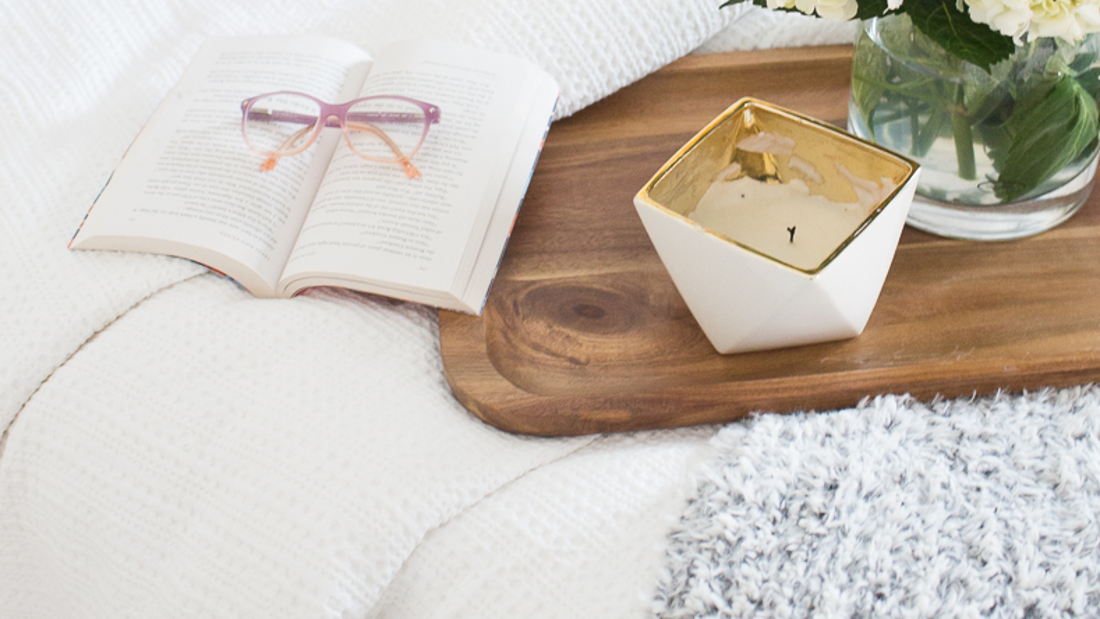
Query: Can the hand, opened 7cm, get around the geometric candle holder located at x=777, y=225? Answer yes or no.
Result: No
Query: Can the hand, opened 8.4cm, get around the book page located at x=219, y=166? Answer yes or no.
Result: No
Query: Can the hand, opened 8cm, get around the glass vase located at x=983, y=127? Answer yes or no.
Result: No
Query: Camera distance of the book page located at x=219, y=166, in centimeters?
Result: Roughly 119.3cm from the viewpoint.
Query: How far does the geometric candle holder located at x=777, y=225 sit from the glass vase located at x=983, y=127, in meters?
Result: Roughly 0.133m in a straight line.
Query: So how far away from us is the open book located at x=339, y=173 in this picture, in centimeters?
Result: 119.0cm, roughly.
